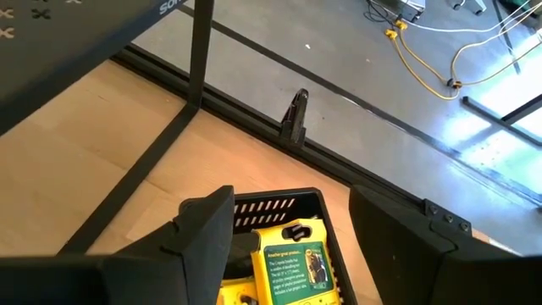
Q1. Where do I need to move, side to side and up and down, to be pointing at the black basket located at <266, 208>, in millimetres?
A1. 14 left; 67 down

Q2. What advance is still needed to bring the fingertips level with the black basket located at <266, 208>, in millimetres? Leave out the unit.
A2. 99

